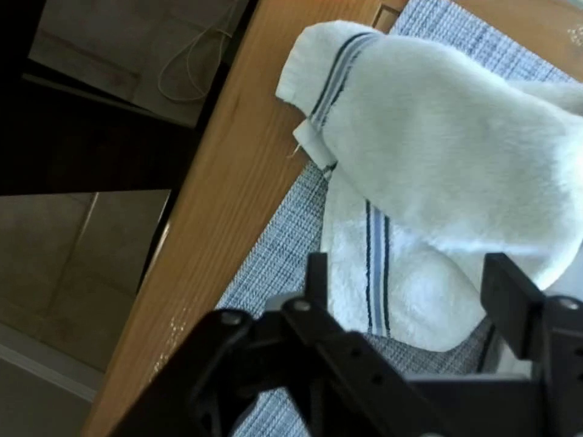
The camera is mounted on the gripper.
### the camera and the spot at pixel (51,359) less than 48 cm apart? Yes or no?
No

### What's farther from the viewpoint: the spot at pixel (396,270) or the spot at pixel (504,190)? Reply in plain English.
The spot at pixel (396,270) is the farther one.

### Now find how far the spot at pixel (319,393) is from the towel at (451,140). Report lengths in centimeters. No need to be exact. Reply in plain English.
They're about 21 cm apart.

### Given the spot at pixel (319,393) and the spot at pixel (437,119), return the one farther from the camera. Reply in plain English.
Farther: the spot at pixel (437,119)

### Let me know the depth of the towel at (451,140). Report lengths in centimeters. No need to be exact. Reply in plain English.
About 27 cm.

